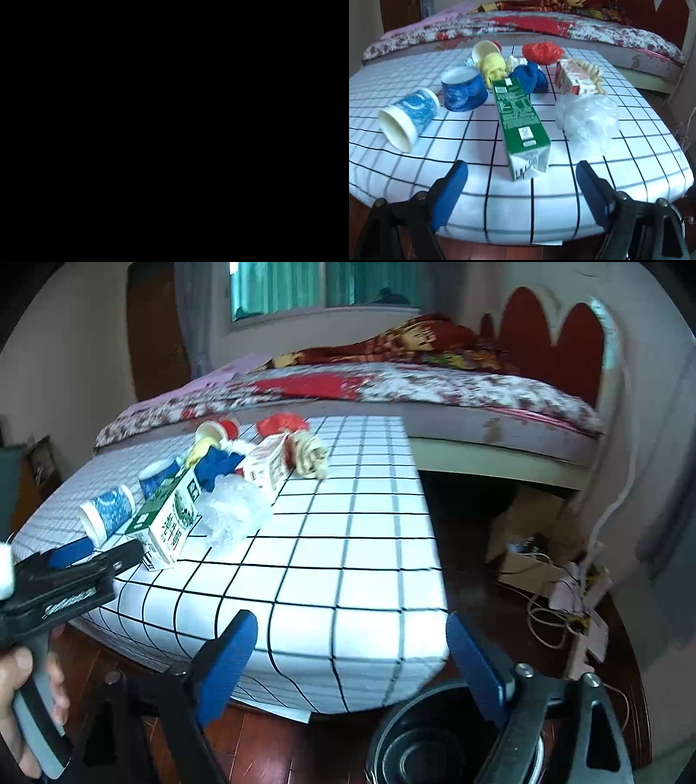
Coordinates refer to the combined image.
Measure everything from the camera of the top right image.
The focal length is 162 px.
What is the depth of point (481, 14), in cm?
85.1
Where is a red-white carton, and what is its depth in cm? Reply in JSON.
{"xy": [574, 78], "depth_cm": 22.7}
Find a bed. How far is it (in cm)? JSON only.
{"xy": [551, 26], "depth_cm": 54.6}
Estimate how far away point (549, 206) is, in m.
0.14
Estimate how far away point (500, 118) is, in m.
0.16
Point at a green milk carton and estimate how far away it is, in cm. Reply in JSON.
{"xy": [518, 121], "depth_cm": 15.2}
